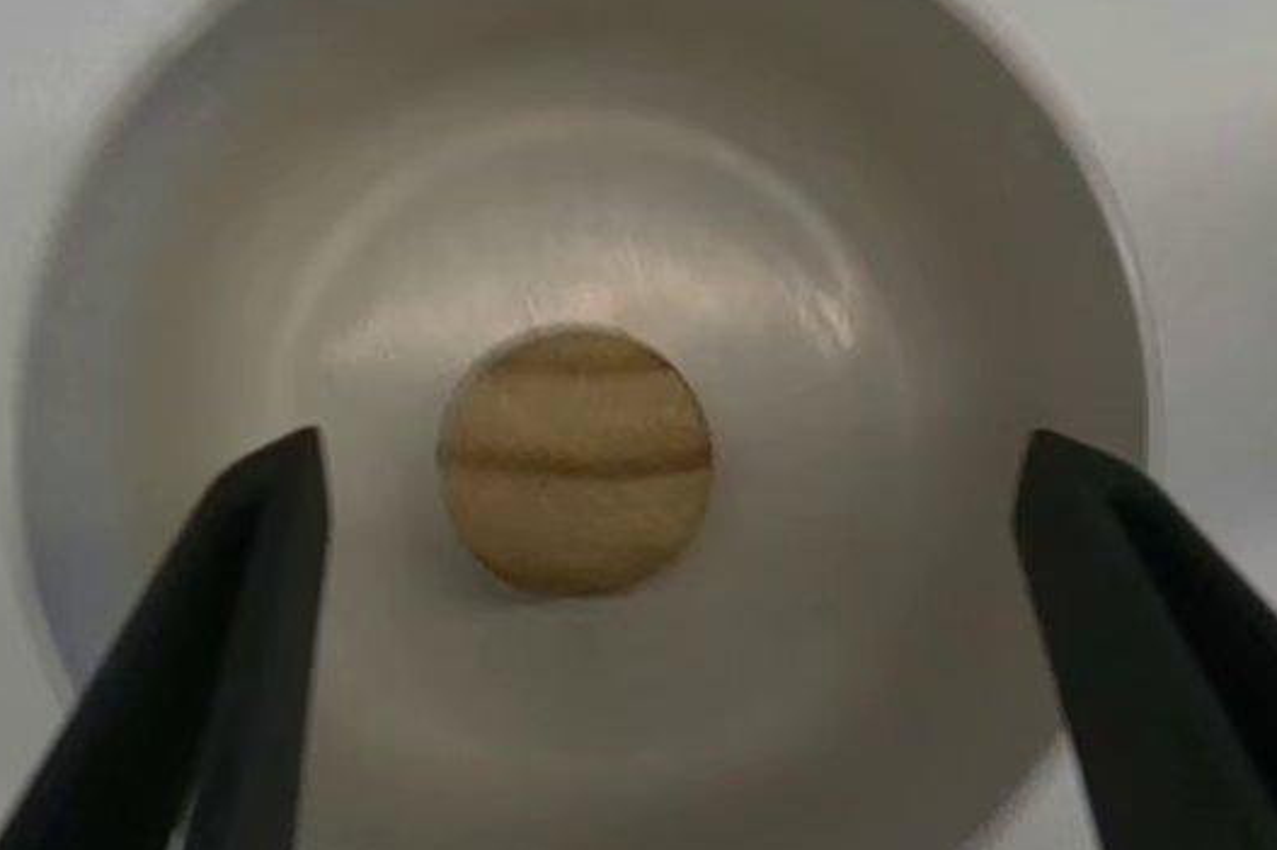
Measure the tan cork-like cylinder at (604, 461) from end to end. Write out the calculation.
Real size ≈ 3.6 cm
Endpoints: (437, 461), (713, 461)
Size in the image = 713 - 437 = 276 px
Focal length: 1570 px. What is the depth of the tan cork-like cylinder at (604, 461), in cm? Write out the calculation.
Depth = focal length · real size / size in the image = 1570 · 3.6 / 276 = 20.5 cm
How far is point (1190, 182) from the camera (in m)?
0.215
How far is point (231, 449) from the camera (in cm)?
20.7
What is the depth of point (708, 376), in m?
0.209
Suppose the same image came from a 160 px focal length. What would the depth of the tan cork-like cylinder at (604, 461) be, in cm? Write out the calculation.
Depth = focal length · real size / size in the image = 160 · 3.6 / 276 = 2.1 cm
